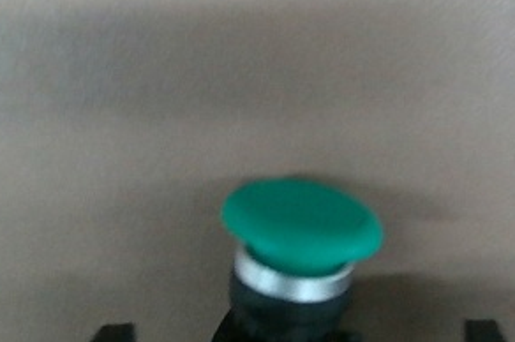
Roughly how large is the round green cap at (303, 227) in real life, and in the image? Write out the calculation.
Physical size ≈ 3.6 cm
Edge pixels: (228, 227), (381, 227)
Size in the image = 381 − 228 = 153 px
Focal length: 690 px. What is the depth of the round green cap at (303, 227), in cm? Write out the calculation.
Depth = focal length × physical size ÷ size in the image = 690 × 3.6 ÷ 153 = 16.2 cm
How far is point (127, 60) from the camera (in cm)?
18.1
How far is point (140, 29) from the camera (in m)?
0.179
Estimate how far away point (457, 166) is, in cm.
17.7
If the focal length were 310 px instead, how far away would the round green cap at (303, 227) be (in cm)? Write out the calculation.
Depth = focal length × physical size ÷ size in the image = 310 × 3.6 ÷ 153 = 7.3 cm
